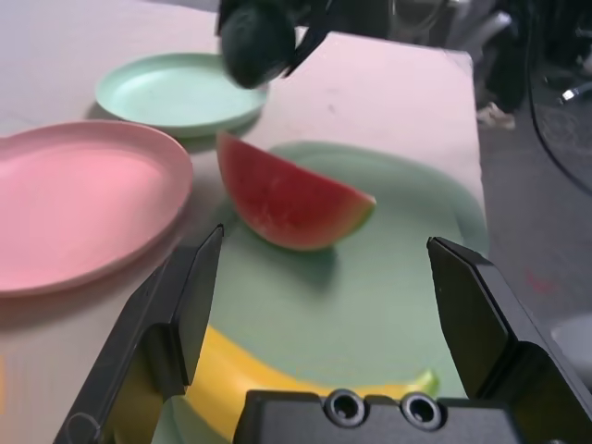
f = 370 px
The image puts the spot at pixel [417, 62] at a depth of 562 millimeters.
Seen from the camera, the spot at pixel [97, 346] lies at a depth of 218 millimeters.
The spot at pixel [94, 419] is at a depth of 61 millimeters.
